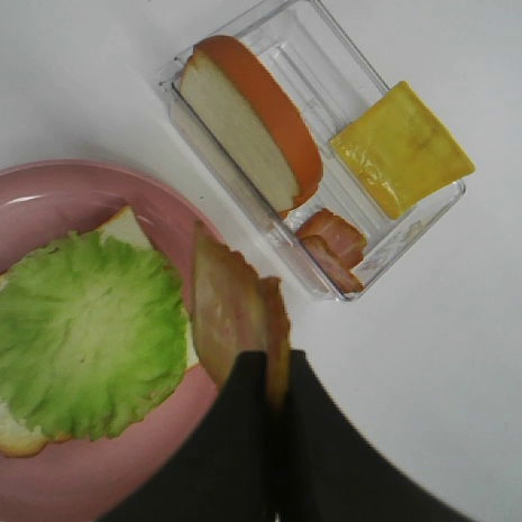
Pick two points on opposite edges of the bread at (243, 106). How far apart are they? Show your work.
Physical span ~ 9.6 cm
Endpoints: (195, 46), (313, 194)
Apparent span = sqrt((313 - 195)**2 + (194 - 46)**2) = 189 px
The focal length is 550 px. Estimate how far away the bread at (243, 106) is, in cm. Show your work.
Distance = focal length * physical span / apparent span = 550 * 9.6 / 189 = 27.9 cm
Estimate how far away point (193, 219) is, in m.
0.355
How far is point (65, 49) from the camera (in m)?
0.381
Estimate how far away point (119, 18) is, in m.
0.397
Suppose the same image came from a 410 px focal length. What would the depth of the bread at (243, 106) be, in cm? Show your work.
Distance = focal length * physical span / apparent span = 410 * 9.6 / 189 = 20.8 cm
